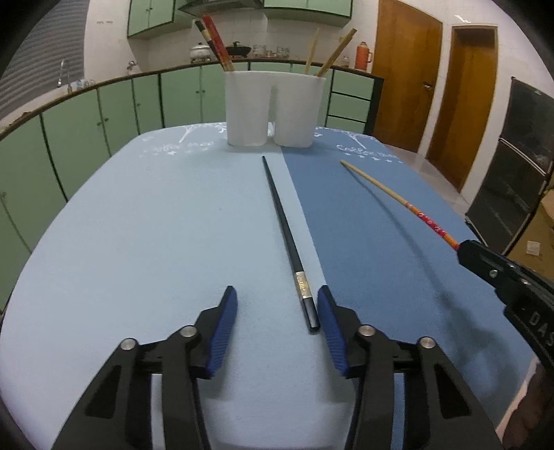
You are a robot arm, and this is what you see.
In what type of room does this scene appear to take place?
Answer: A kitchen.
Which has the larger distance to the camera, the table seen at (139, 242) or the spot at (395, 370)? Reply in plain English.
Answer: The more distant is the table seen at (139, 242).
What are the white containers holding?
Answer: Several slender sticks.
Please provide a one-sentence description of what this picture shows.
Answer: A robotic gripper is positioned over a white and blue table with slender sticks near it and white containers of sticks at the far end, in a kitchen with green cabinets.
